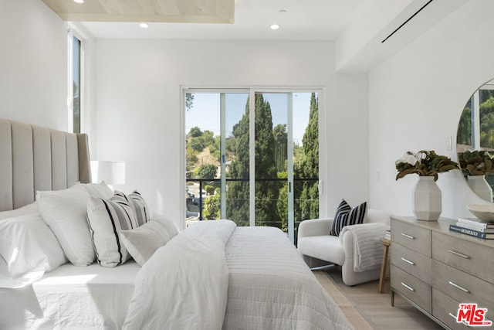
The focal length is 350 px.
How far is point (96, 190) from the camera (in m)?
2.828
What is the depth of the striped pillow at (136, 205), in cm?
252.3
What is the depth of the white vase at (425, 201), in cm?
267.6
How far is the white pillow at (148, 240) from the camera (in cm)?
203.7
